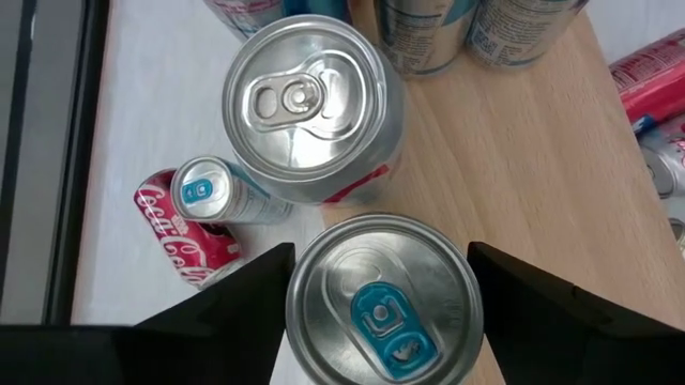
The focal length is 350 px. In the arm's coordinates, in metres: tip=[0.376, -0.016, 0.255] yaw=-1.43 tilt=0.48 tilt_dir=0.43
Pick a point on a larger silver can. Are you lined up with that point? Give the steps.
Larger silver can: at (305, 102)
Where the gripper would land: (377, 256)
Error right in the image ≈ -0.020 m
Error up in the image ≈ 0.048 m
Image right, in the arm's axes = (cos(yaw), sin(yaw)) = (cos(-1.43), sin(-1.43)) = (0.140, -0.990)
Image up, in the arm's axes = (-sin(yaw), cos(yaw)) = (0.990, 0.140)
Move = error right · image right + error up · image up = -0.020 · (0.140, -0.990) + 0.048 · (0.990, 0.140) = (0.045, 0.027) m
Goal = tip + move = (0.376, -0.016) + (0.045, 0.027) = (0.421, 0.011) m
Length of the move = √(0.045² + 0.027²) = 0.052 m
Lined up (within 0.02 m)? 0.052 ≥ 0.02, so no
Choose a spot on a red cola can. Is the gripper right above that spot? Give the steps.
Red cola can: at (176, 231)
Where the gripper would land: (377, 256)
Error right in the image ≈ -0.206 m
Error up in the image ≈ 0.011 m
Image right, in the arm's axes = (cos(yaw), sin(yaw)) = (cos(-1.43), sin(-1.43)) = (0.140, -0.990)
Image up, in the arm's axes = (-sin(yaw), cos(yaw)) = (0.990, 0.140)
Move = error right · image right + error up · image up = -0.206 · (0.140, -0.990) + 0.011 · (0.990, 0.140) = (-0.018, 0.205) m
Goal = tip + move = (0.376, -0.016) + (-0.018, 0.205) = (0.358, 0.189) m
Length of the move = √((-0.018)² + 0.205²) = 0.206 m
Lined up (within 0.02 m)? 0.206 ≥ 0.02, so no
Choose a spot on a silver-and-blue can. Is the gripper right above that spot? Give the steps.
Silver-and-blue can: at (386, 305)
Where the gripper would land: (377, 256)
Error right in the image ≈ 0.005 m
Error up in the image ≈ -0.011 m
Image right, in the arm's axes = (cos(yaw), sin(yaw)) = (cos(-1.43), sin(-1.43)) = (0.140, -0.990)
Image up, in the arm's axes = (-sin(yaw), cos(yaw)) = (0.990, 0.140)
Move = error right · image right + error up · image up = 0.005 · (0.140, -0.990) + (-0.011) · (0.990, 0.140) = (-0.010, -0.006) m
Goal = tip + move = (0.376, -0.016) + (-0.010, -0.006) = (0.366, -0.022) m
Length of the move = √((-0.010)² + (-0.006)²) = 0.012 m
Lined up (within 0.02 m)? 0.012 < 0.02, so yes
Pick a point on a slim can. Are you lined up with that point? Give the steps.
Slim can: at (206, 191)
Where the gripper would land: (377, 256)
Error right in the image ≈ -0.135 m
Error up in the image ≈ 0.040 m
Image right, in the arm's axes = (cos(yaw), sin(yaw)) = (cos(-1.43), sin(-1.43)) = (0.140, -0.990)
Image up, in the arm's axes = (-sin(yaw), cos(yaw)) = (0.990, 0.140)
Move = error right · image right + error up · image up = -0.135 · (0.140, -0.990) + 0.040 · (0.990, 0.140) = (0.021, 0.139) m
Goal = tip + move = (0.376, -0.016) + (0.021, 0.139) = (0.397, 0.123) m
Length of the move = √(0.021² + 0.139²) = 0.141 m
Lined up (within 0.02 m)? 0.141 ≥ 0.02, so no
